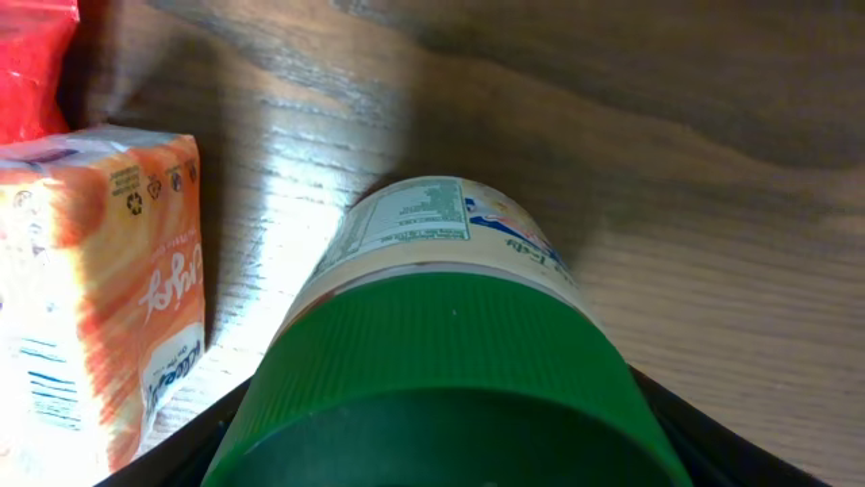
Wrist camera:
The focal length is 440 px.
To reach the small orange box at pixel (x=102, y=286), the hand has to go left.
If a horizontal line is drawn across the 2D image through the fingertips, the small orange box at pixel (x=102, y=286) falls above it.
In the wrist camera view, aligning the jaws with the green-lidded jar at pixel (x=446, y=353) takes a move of 0.003 meters right and 0.034 meters up.
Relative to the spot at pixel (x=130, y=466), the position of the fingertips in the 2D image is higher.
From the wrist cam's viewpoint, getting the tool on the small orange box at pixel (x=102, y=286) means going up.
